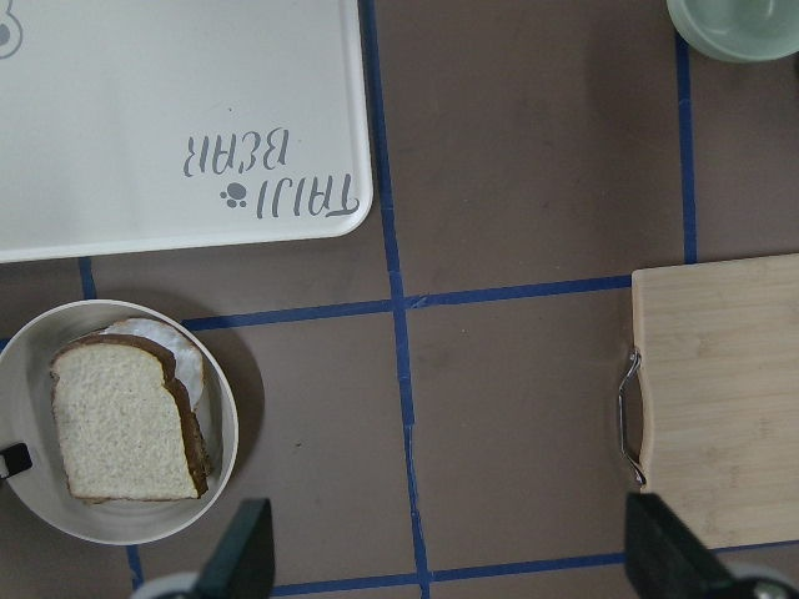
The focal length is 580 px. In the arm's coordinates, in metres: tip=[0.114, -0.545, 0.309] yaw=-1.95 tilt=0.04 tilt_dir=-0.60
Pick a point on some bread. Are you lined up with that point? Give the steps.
Bread: at (126, 423)
Where the gripper would land: (414, 344)
Offset right in the picture ≈ -0.220 m
Offset up in the picture ≈ -0.051 m
Picture right, in the arm's axes = (cos(yaw), sin(yaw)) = (cos(-1.95), sin(-1.95)) = (-0.370, -0.929)
Picture up, in the arm's axes = (-sin(yaw), cos(yaw)) = (0.929, -0.370)
Move = offset right · picture right + offset up · picture up = -0.220 · (-0.370, -0.929) + (-0.051) · (0.929, -0.370) = (0.034, 0.223) m
New position = tip + move = (0.114, -0.545) + (0.034, 0.223) = (0.148, -0.322) m
Distance to move = √(0.034² + 0.223²) = 0.226 m
Lined up (within 0.02 m)? 0.226 ≥ 0.02, so no
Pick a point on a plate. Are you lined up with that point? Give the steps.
Plate: at (112, 523)
Where the gripper would land: (414, 344)
Offset right in the picture ≈ -0.252 m
Offset up in the picture ≈ -0.143 m
Picture right, in the arm's axes = (cos(yaw), sin(yaw)) = (cos(-1.95), sin(-1.95)) = (-0.370, -0.929)
Picture up, in the arm's axes = (-sin(yaw), cos(yaw)) = (0.929, -0.370)
Move = offset right · picture right + offset up · picture up = -0.252 · (-0.370, -0.929) + (-0.143) · (0.929, -0.370) = (-0.040, 0.287) m
New position = tip + move = (0.114, -0.545) + (-0.040, 0.287) = (0.074, -0.258) m
Distance to move = √((-0.040)² + 0.287²) = 0.290 m
Lined up (within 0.02 m)? 0.290 ≥ 0.02, so no
